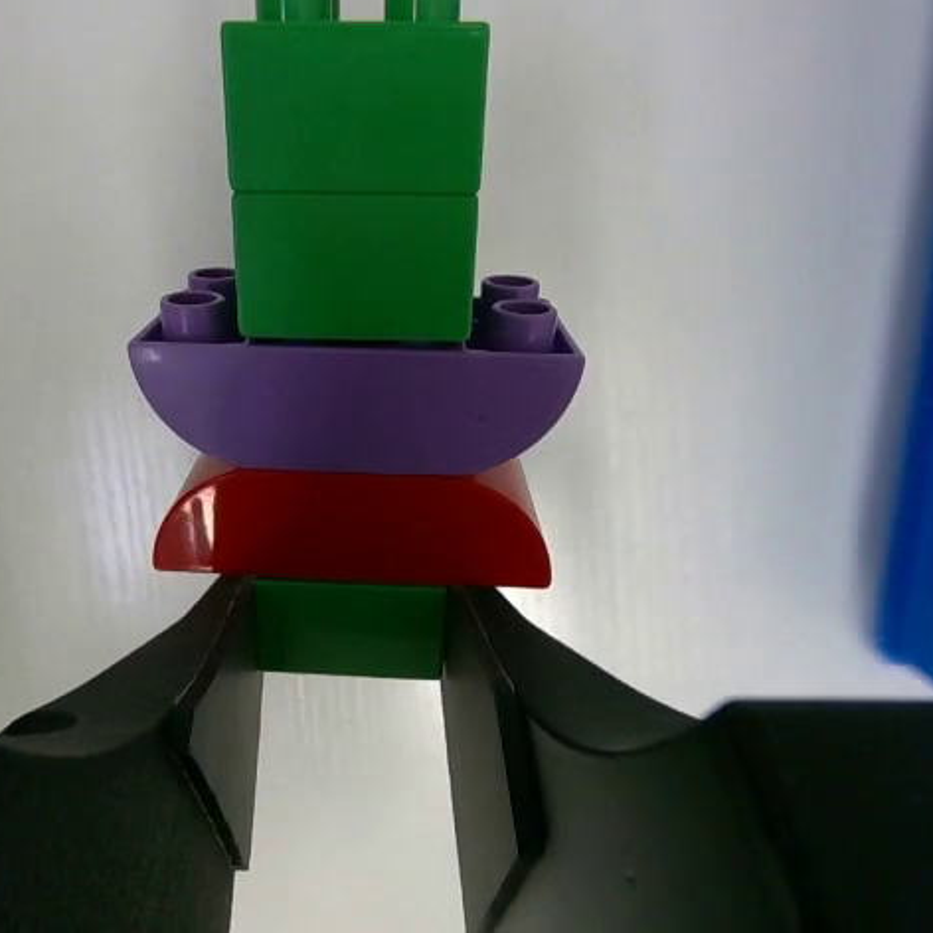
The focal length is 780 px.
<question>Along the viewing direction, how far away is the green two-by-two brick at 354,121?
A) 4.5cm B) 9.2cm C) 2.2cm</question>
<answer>B</answer>
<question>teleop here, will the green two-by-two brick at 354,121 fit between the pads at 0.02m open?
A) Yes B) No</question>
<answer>B</answer>
